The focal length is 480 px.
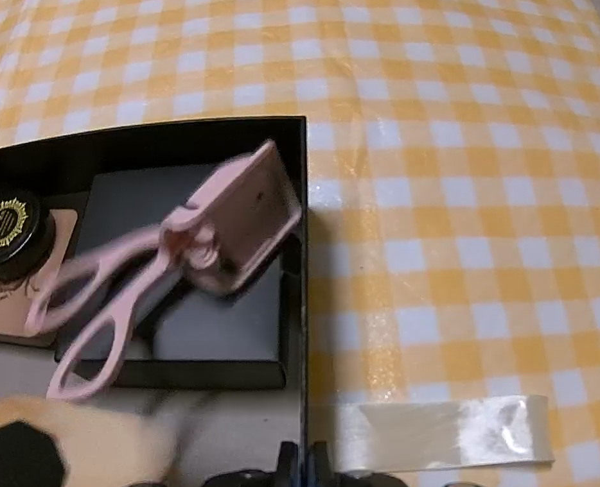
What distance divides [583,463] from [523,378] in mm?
56

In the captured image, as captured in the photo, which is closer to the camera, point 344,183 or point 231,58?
point 344,183

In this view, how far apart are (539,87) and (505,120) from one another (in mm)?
55

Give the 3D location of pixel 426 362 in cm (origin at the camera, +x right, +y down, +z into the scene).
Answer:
(6.1, 5.6, 21.9)

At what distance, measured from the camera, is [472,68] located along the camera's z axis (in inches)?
12.20

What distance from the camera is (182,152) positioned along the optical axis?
8.61 inches

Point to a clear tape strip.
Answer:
(444,428)

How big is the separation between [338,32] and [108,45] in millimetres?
171

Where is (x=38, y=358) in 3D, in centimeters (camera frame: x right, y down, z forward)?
(-13.7, 5.5, 21.9)

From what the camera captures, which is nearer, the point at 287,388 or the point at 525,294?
the point at 287,388

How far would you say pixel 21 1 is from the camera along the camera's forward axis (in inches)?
13.88

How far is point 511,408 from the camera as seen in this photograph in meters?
0.20

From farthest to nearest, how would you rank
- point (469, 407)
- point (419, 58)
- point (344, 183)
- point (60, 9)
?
point (60, 9) > point (419, 58) > point (344, 183) > point (469, 407)

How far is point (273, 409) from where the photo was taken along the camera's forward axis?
0.677ft

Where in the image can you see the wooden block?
[104,441]

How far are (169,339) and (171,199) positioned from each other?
0.216 ft

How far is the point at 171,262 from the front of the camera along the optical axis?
6.80 inches

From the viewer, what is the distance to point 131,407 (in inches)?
8.13

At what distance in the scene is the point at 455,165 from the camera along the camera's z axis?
0.27m
